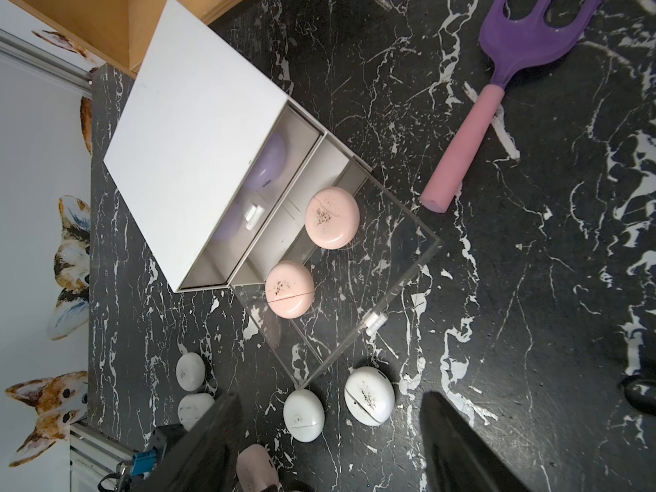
<question>What's the z-distance of the round pink case located at (333, 209) from the camera?</question>
<answer>22.6 cm</answer>
<question>In the wrist-mounted camera's frame, is an up or a down shift needed to point at the round pink case located at (333, 209)?</question>
<answer>up</answer>
